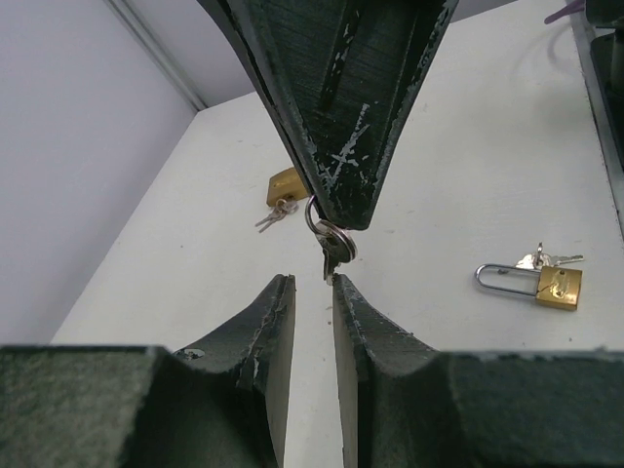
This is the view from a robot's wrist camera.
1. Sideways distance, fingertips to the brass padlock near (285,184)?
My estimate is 4.0 centimeters left.
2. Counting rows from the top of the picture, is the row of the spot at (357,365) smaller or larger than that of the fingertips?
The row number is larger for the spot at (357,365).
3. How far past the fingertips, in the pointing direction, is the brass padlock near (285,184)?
29.2 centimeters or so.
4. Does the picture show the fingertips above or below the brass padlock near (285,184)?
The fingertips appear below the brass padlock near (285,184) in the picture.
